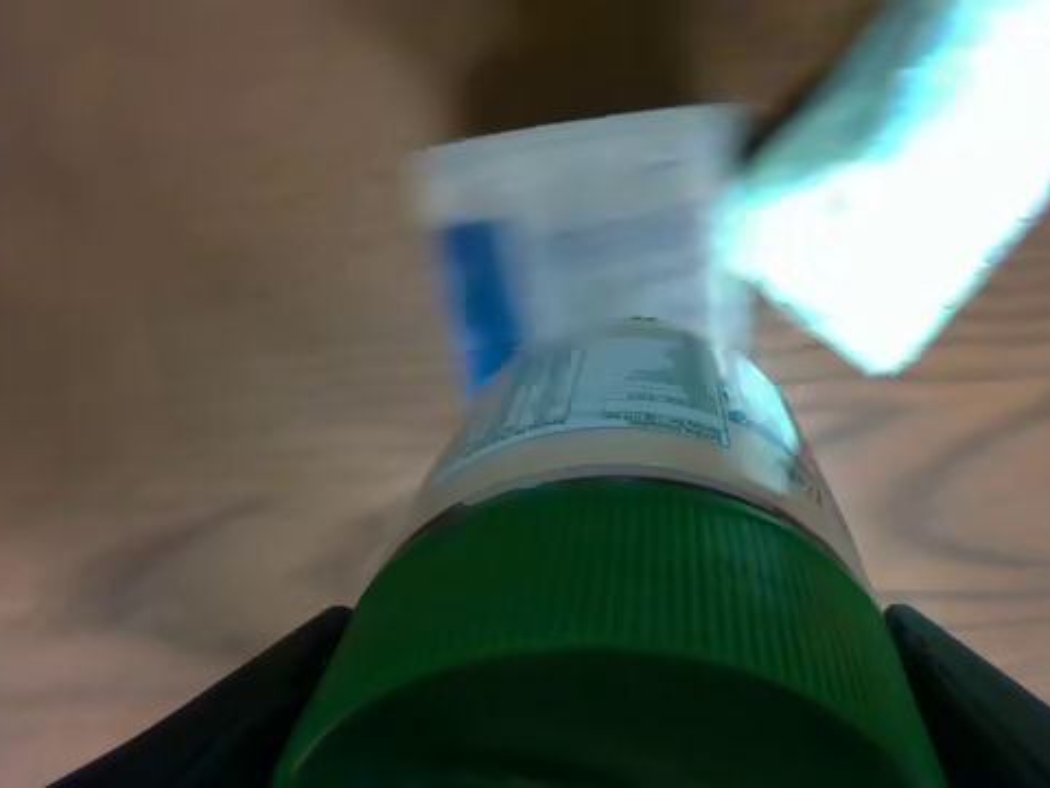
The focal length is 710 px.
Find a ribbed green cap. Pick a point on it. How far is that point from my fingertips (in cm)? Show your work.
Where the fingertips would meet: pixel (604, 646), depth ≈ 9.5 cm
Ribbed green cap: pixel (613, 635), depth ≈ 6.0 cm
Forward = object depth − fingertip depth = 6.0 − 9.5 = -3.5 cm
Right of the fingertips ≈ 0.1 cm
Down from the fingertips ≈ -1.4 cm
Total distance = √(forward² + right² + down²) = √((-3.5)² + 0.1² + (-1.4)²) = 3.8 cm
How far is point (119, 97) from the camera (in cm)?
21.2
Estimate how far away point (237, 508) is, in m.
0.25
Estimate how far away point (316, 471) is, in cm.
24.8
